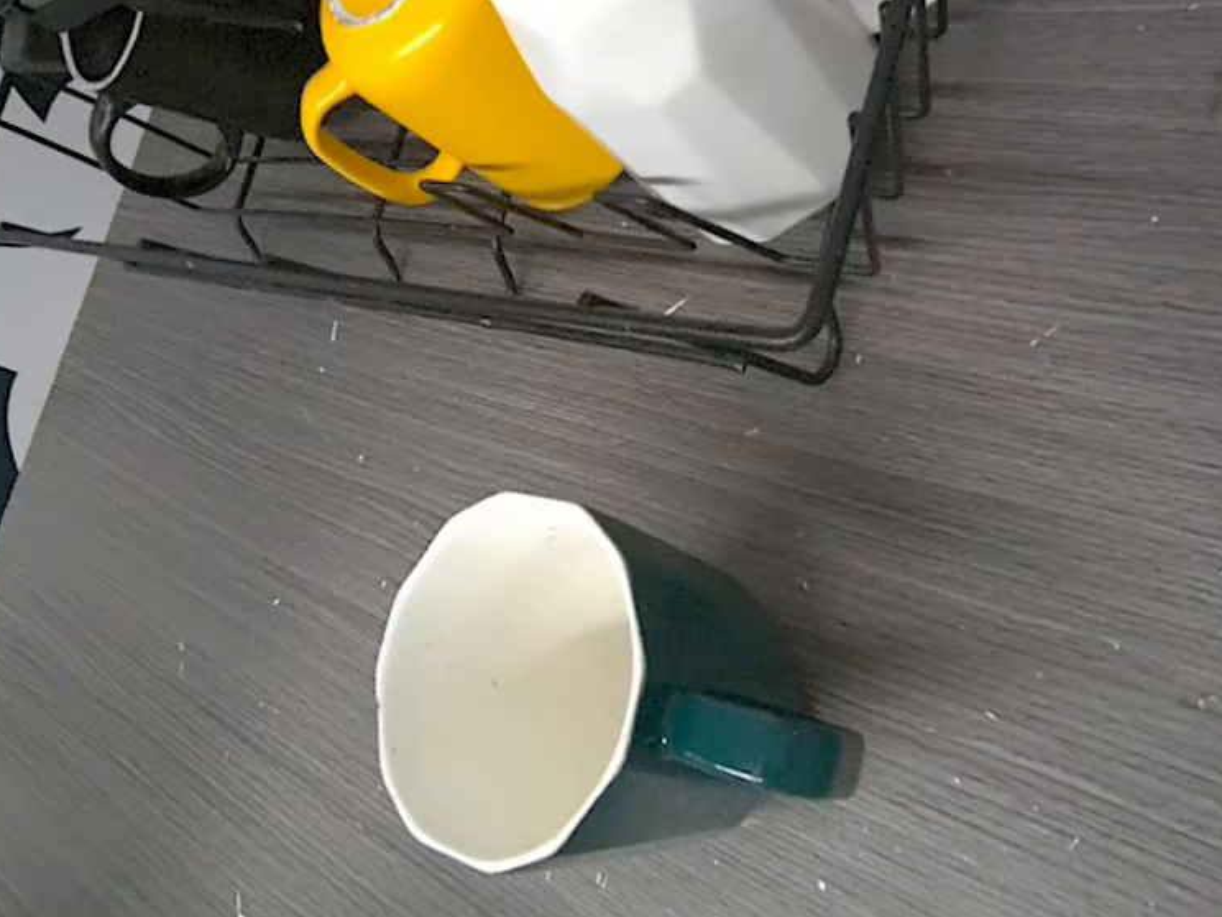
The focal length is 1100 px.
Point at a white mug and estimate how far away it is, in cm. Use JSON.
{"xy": [698, 45], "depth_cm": 27.5}
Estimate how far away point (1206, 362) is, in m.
0.299
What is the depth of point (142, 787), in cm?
51.3
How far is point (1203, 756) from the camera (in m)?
0.277
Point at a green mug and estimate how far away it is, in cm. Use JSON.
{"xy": [588, 674], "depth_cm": 34.1}
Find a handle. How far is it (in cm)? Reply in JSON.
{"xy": [720, 737], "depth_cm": 24.4}
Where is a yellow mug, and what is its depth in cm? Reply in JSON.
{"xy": [413, 32], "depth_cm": 32.5}
